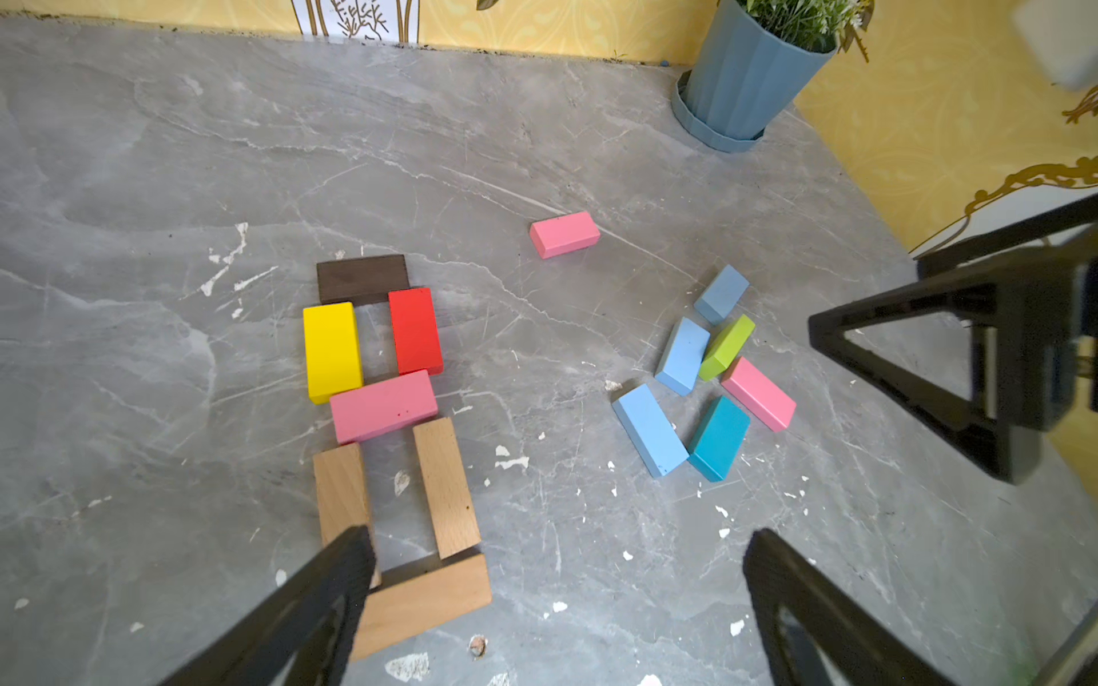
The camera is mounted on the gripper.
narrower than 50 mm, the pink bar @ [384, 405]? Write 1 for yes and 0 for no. 1
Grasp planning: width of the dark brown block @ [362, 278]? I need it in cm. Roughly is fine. 3 cm.
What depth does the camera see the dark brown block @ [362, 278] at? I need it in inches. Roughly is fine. 11 in.
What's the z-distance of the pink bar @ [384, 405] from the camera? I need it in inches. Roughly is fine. 10 in.
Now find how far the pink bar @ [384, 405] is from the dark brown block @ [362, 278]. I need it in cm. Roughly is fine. 9 cm.
